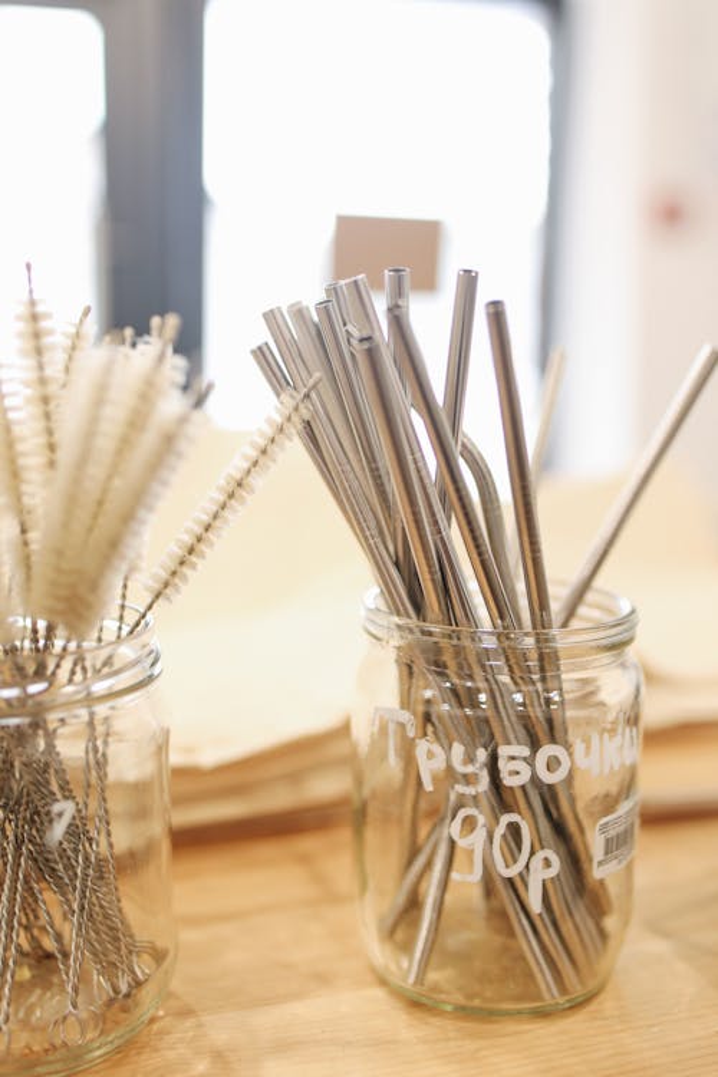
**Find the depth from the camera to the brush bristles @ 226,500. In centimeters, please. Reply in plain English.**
45.2 cm, roughly.

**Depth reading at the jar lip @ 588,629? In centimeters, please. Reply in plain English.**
Approximately 48.8 cm.

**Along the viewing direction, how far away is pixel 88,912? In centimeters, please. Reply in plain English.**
Roughly 47.0 cm from the viewpoint.

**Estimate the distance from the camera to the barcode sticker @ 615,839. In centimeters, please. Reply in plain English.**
Its depth is about 50.3 cm.

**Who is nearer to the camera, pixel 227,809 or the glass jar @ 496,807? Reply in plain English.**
The glass jar @ 496,807 is closer to the camera.

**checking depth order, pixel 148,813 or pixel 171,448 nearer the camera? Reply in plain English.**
Pixel 171,448, by the look of it.

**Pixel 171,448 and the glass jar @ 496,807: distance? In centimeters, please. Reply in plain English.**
They're about 15.6 cm apart.

